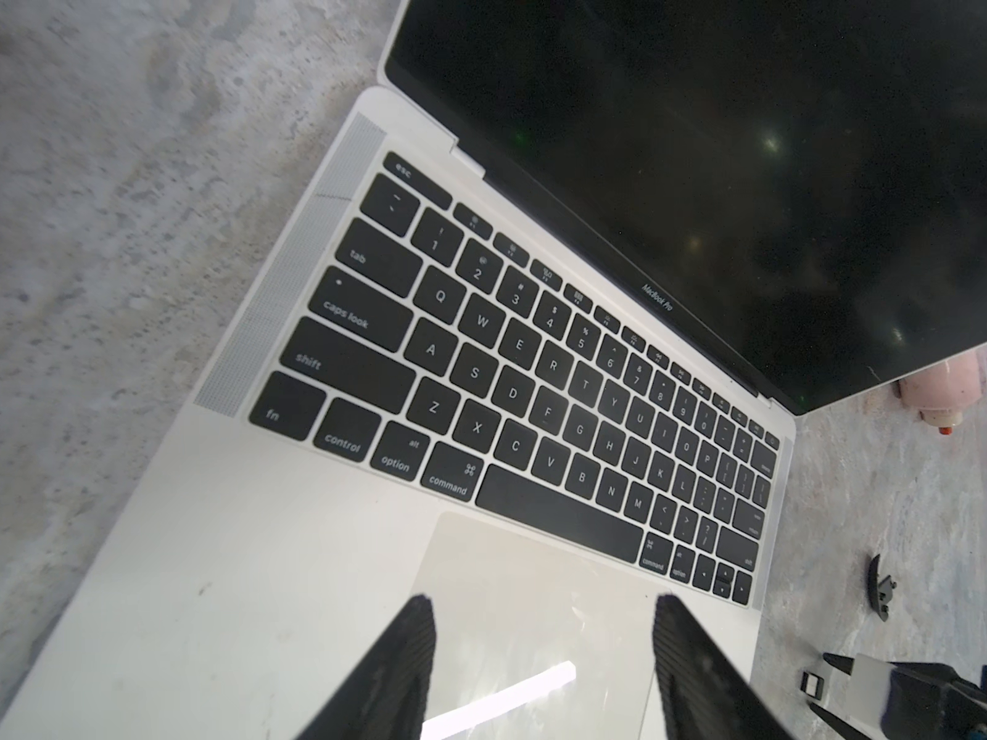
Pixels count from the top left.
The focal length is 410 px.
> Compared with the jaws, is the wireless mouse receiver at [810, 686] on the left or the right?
Right, that's it.
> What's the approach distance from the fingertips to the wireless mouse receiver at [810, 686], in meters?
The wireless mouse receiver at [810, 686]: 0.102 meters.
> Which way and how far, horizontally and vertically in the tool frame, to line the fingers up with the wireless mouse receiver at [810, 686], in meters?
Move 0.183 meters to the right and 0.219 meters down.
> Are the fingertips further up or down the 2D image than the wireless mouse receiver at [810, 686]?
In the 2D image, the fingertips appear further up.
